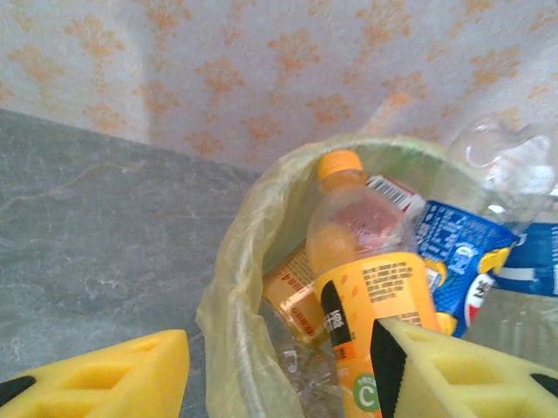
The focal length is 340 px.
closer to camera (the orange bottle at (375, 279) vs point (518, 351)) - The orange bottle at (375, 279)
